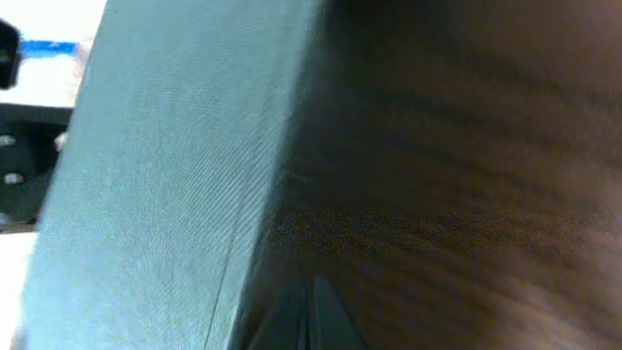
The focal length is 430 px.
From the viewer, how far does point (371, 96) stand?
162 mm

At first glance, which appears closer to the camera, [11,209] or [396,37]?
[396,37]

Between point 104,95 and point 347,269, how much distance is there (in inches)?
5.30

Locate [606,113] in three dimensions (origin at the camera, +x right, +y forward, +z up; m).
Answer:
(0.071, 0.102, 0.015)

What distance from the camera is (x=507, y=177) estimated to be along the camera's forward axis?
0.12 m

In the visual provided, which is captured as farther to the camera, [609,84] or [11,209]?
[11,209]

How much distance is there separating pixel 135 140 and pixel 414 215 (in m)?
0.10

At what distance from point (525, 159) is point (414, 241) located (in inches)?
1.68

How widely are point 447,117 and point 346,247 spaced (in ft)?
0.20

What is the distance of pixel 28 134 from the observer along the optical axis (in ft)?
0.73

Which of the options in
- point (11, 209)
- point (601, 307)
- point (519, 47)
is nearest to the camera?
point (601, 307)

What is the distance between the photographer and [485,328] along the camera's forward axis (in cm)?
11.8

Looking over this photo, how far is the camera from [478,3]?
132 mm

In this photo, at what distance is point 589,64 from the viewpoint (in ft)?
0.35

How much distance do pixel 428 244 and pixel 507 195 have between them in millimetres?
29

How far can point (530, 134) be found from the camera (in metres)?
0.12

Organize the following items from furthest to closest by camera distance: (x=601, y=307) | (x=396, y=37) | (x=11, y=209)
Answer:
(x=11, y=209) > (x=396, y=37) > (x=601, y=307)

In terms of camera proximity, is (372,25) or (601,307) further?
(372,25)

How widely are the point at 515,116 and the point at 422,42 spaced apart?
0.04 metres

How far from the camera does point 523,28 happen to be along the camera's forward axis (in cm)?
12.0

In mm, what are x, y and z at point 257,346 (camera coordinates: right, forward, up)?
(-8, 67, -26)

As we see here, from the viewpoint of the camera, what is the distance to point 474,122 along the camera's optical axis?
12.8 cm

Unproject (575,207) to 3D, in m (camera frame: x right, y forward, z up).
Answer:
(0.064, 0.105, -0.008)
